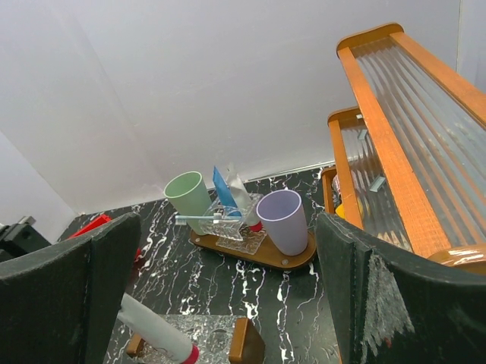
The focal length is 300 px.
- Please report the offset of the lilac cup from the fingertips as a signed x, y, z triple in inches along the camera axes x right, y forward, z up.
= [3.3, 13.8, -2.7]
